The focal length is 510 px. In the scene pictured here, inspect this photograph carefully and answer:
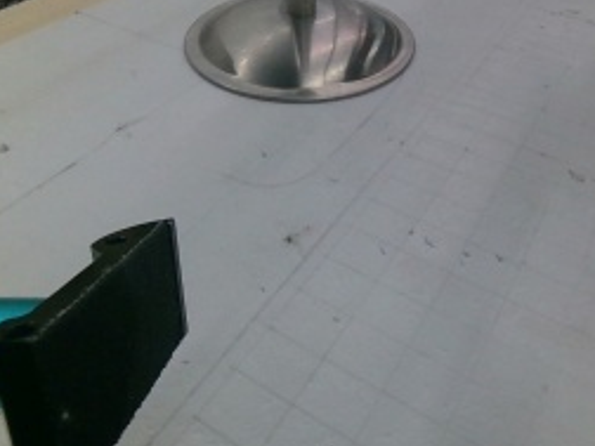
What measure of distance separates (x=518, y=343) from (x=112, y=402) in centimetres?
14.9

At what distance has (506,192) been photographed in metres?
0.24

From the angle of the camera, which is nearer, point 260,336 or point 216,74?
point 260,336

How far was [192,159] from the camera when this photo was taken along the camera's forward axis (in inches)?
10.20

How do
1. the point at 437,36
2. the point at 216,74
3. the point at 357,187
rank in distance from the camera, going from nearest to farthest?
the point at 357,187 < the point at 216,74 < the point at 437,36

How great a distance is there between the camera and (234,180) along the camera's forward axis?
247 mm

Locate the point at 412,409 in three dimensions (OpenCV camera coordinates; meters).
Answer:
(0.038, 0.061, 0.165)

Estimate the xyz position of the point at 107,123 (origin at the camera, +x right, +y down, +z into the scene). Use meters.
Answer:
(-0.098, -0.052, 0.281)

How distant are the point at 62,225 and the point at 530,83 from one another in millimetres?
274

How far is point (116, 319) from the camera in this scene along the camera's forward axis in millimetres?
79

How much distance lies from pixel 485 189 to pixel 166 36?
23.6 centimetres

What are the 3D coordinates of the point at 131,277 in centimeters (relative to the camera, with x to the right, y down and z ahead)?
(-2.5, 0.8, 8.3)

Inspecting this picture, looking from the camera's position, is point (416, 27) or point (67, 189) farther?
point (416, 27)

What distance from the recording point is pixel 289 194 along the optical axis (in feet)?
0.79

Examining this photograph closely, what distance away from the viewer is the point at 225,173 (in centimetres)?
25.1

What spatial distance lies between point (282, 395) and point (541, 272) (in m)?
0.12

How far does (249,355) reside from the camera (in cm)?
18.2

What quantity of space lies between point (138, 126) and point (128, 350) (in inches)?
8.57

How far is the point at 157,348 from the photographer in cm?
9.0

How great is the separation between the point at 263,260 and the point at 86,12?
0.873 ft

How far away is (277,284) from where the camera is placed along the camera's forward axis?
0.20 m

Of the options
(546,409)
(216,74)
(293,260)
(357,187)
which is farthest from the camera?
(216,74)

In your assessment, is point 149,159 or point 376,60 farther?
point 376,60
